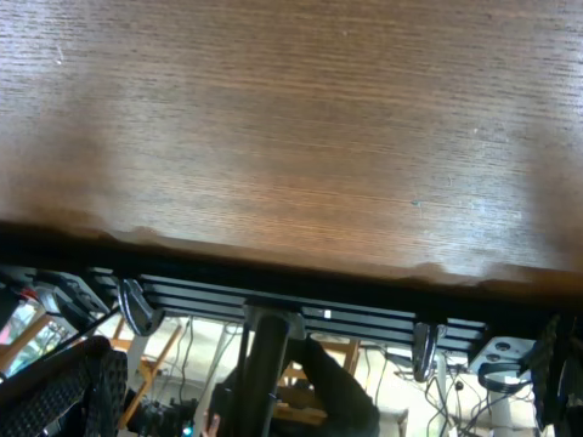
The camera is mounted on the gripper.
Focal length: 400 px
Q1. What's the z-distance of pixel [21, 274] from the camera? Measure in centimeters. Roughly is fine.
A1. about 32 centimeters

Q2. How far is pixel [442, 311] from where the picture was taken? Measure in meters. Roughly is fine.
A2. about 0.27 meters

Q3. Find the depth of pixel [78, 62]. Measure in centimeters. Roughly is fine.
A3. about 18 centimeters

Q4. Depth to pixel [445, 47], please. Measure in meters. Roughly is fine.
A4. about 0.14 meters

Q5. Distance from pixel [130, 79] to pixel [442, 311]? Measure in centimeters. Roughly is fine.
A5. about 23 centimeters

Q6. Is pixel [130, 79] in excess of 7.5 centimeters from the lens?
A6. yes

